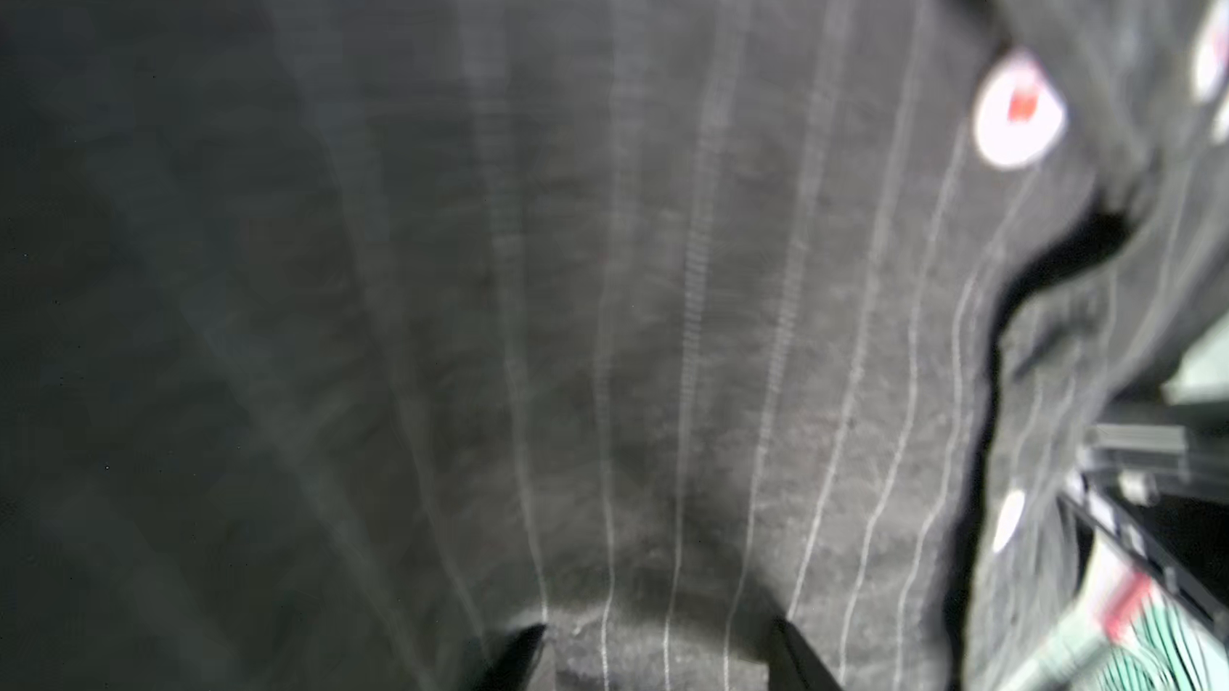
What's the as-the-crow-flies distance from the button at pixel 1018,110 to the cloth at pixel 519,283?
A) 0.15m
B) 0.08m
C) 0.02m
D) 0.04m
B)
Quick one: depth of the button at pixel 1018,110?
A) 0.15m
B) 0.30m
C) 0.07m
C)
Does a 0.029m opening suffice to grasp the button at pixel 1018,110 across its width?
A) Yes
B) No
A)
